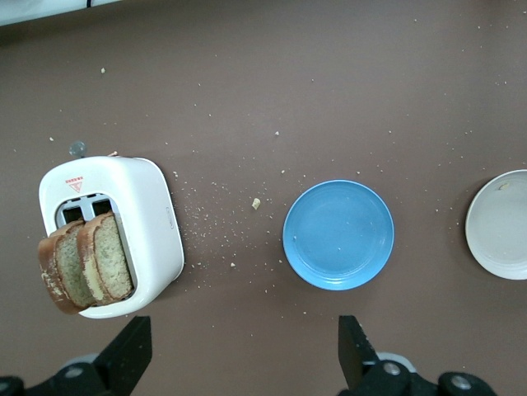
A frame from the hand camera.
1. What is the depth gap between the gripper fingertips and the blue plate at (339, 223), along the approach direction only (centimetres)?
42 cm
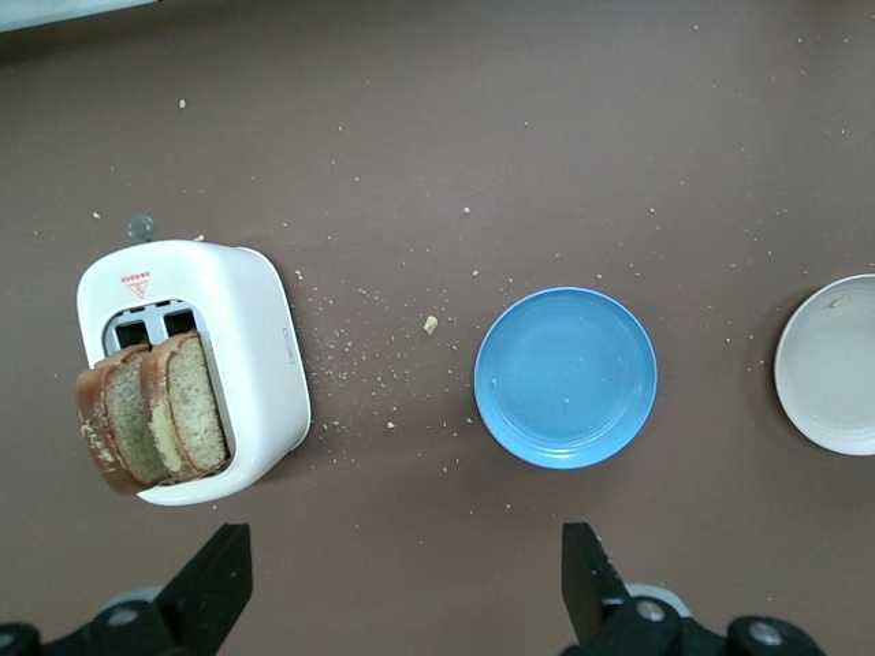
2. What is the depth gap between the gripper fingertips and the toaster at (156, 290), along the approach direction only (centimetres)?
27 cm
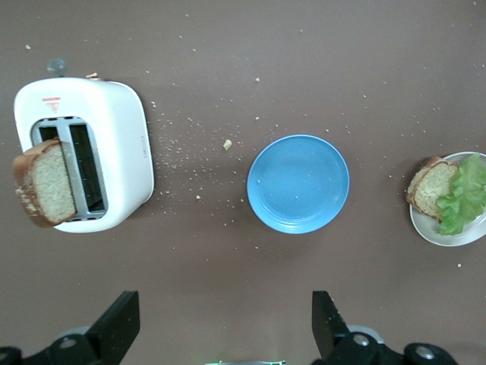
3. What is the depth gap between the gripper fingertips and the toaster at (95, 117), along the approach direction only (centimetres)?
24 cm
